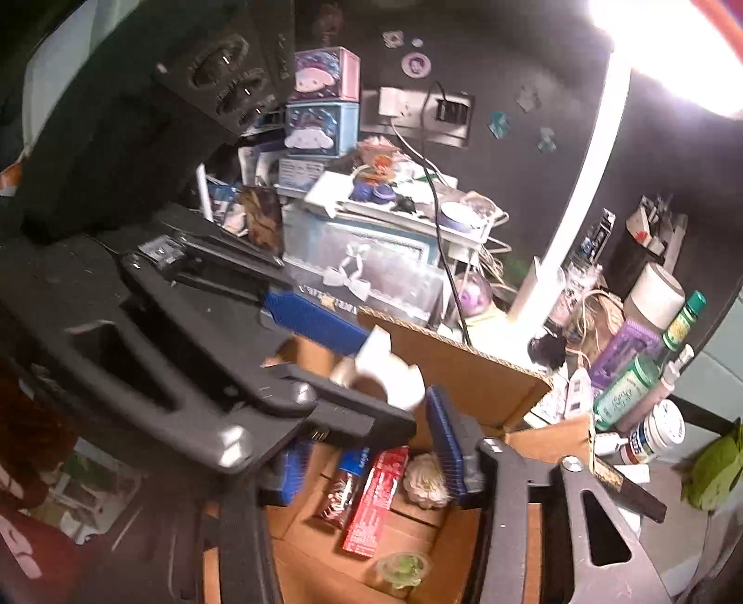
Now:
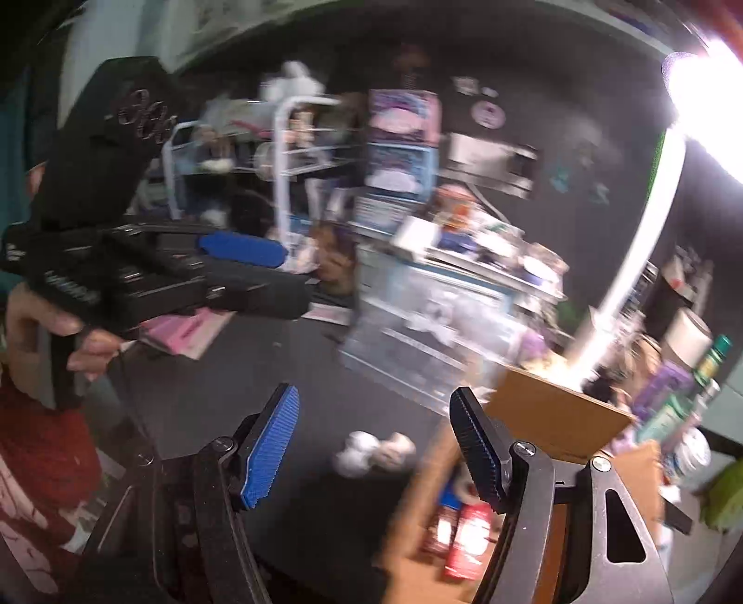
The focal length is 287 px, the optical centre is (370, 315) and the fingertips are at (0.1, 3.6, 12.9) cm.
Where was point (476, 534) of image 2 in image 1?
[378, 505]
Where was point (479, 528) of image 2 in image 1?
[381, 499]
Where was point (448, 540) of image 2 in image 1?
[344, 509]
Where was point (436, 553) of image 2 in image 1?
[333, 523]
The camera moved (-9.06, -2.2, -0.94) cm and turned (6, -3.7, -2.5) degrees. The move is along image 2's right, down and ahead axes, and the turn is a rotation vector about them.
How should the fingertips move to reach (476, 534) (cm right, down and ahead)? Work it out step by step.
In image 1: (378, 505)
Lens distortion: too large to triangulate
Depth by eye ≈ 20.7 cm
Right of the camera ≈ 10.5 cm
Down from the camera ≈ 21.5 cm
Offset = (right, down, depth) − fingertips = (10.5, 21.5, 20.7) − (0.1, 3.6, 12.9) = (10.4, 17.9, 7.8) cm
Would closing now pinch that exact spot? no
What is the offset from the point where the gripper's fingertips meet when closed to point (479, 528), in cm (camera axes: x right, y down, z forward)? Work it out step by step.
In image 1: (381, 499)
Lens distortion: too large to triangulate
Depth by eye ≈ 21.2 cm
Right of the camera ≈ 10.8 cm
Down from the camera ≈ 21.2 cm
Offset = (right, down, depth) − fingertips = (10.8, 21.2, 21.2) − (0.1, 3.6, 12.9) = (10.7, 17.6, 8.3) cm
Would closing now pinch that exact spot? no
